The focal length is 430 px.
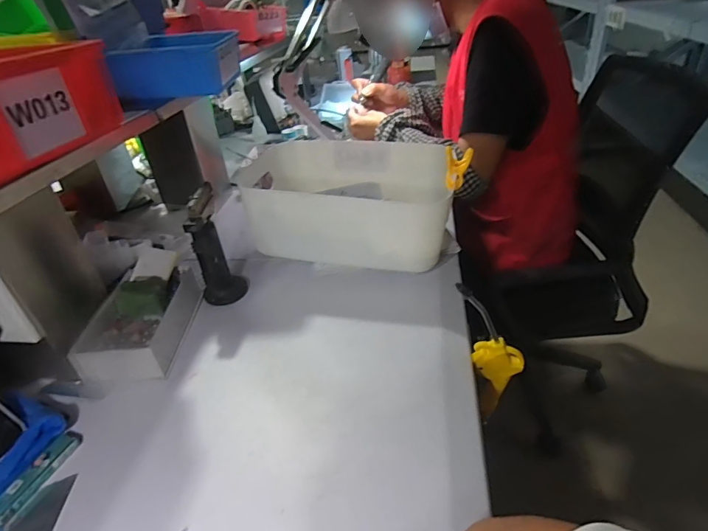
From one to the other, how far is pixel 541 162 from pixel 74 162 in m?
0.75

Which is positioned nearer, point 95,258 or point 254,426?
point 254,426

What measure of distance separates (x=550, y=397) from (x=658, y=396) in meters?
0.37

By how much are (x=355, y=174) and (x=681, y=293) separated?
1.32 metres

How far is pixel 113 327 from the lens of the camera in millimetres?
504

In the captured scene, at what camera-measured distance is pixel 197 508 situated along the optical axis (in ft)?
1.17

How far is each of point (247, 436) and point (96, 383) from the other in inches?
7.76

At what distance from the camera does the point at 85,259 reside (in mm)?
530

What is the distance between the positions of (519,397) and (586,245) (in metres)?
0.46

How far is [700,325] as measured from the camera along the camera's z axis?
1402 mm

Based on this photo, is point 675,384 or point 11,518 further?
point 675,384

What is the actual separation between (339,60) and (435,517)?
56.29 inches

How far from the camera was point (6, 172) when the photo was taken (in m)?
0.36

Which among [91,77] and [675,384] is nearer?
[91,77]

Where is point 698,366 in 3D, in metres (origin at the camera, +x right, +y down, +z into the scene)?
(1.162, 0.340, 1.437)

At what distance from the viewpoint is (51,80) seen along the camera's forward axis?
393 millimetres

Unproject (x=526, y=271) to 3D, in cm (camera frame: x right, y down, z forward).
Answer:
(36.0, 1.3, 88.8)

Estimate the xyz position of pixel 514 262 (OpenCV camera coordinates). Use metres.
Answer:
(0.362, -0.006, 0.959)

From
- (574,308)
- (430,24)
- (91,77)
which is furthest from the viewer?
(574,308)

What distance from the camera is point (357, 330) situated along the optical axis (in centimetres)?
51.8

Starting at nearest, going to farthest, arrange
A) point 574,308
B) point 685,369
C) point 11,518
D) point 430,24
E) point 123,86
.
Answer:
point 11,518
point 123,86
point 430,24
point 574,308
point 685,369

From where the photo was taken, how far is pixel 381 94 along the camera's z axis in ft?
3.36

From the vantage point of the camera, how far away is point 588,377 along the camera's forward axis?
1338 mm
